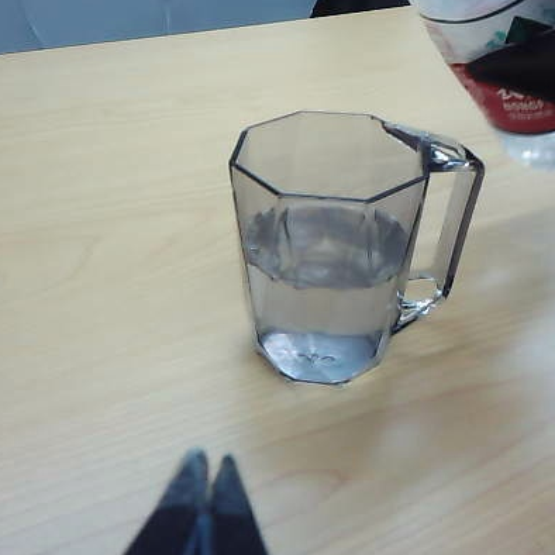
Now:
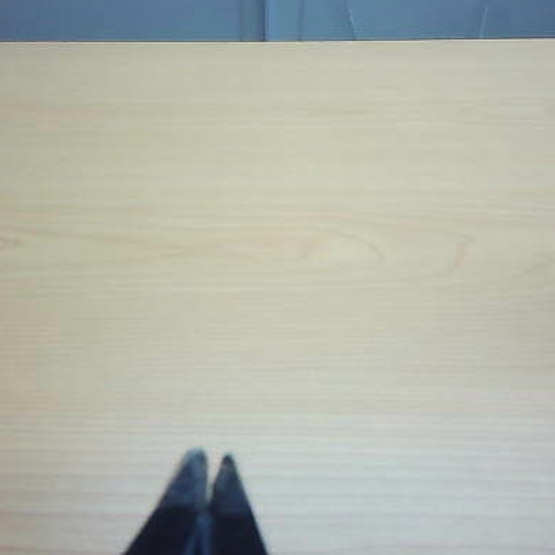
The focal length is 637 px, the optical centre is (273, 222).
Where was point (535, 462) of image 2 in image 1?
[142, 437]
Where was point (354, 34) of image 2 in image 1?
[42, 46]
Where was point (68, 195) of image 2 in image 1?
out of view
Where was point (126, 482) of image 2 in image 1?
out of view
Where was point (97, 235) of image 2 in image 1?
out of view
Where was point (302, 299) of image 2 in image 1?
out of view
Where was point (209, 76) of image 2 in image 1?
out of view
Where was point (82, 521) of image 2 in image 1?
out of view
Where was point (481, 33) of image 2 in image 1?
[169, 31]
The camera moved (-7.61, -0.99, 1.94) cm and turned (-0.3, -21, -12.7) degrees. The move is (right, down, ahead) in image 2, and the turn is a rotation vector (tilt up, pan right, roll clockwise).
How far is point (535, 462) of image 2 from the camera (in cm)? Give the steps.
Match in image 1: (142, 437)
Lens distortion: small
Corrected for the turn = (142, 437) rotated by (0.3, 21, 12.7) degrees = (333, 421)
Parallax in x = 333 − 535 = -202 px
Pixels from centre = 333 − 273 = 60 px
Depth = (focal length × move right − pixels from centre × move ahead) / parallax = (637 × (-7.61) − 60 × 1.94) / (-202) = (-4847.57 − 116.4) / (-202) = -4963.97 / (-202) = 24.6 cm
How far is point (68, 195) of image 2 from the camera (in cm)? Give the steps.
Match in image 1: out of view, so can't triangulate
Depth by eye ≈ 42.3 cm
